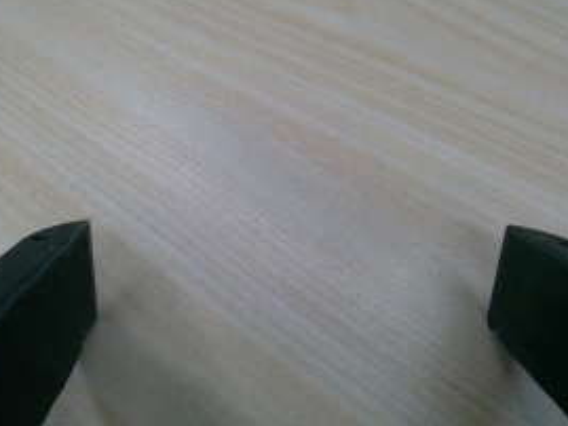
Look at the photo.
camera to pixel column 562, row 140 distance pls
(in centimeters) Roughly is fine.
13
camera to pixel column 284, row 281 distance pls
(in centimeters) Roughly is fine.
10
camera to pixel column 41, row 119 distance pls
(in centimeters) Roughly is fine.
12
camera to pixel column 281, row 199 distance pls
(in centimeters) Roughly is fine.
11
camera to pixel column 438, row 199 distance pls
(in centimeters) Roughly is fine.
12
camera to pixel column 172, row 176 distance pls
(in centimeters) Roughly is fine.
12
